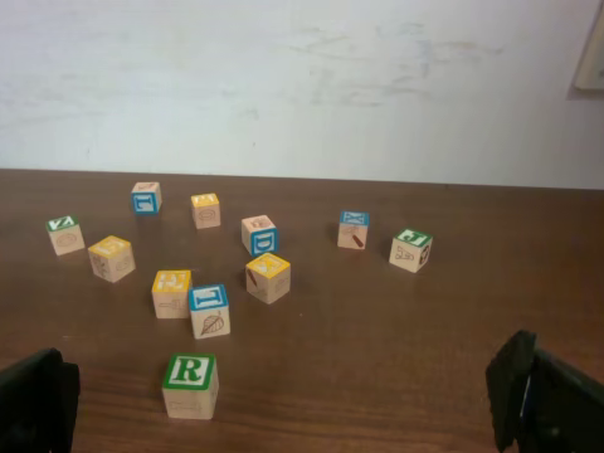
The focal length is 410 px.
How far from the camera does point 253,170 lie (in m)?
0.63

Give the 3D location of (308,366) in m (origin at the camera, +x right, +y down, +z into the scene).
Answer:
(0.005, 0.107, 0.314)

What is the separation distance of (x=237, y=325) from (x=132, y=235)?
20.0 centimetres

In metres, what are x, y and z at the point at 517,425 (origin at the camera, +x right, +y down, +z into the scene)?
(0.045, 0.042, 0.089)

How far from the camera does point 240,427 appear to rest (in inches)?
10.47

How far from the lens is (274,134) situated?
0.60 meters

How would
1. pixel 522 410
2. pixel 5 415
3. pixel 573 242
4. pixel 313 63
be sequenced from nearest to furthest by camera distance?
pixel 5 415 → pixel 522 410 → pixel 573 242 → pixel 313 63

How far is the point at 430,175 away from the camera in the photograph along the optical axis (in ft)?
2.06

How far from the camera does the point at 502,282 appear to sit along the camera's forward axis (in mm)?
420

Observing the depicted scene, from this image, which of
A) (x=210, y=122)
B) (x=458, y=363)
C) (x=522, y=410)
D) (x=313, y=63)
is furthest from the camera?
(x=210, y=122)

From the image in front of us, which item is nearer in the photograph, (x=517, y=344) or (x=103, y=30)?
(x=517, y=344)

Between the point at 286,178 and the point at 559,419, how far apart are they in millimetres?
569

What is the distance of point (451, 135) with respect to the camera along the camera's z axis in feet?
1.95

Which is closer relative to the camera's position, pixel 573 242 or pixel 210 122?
pixel 573 242

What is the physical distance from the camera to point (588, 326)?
0.37 m

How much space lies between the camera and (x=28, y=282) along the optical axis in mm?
382

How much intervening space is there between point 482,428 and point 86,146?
24.42 inches

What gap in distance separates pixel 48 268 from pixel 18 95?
1.092 feet

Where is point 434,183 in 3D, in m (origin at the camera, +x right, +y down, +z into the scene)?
(0.198, -0.066, 0.635)

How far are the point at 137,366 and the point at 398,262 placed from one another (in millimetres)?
270

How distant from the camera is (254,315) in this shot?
14.15 inches

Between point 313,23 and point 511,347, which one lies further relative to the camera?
point 313,23

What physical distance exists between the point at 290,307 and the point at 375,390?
106 mm
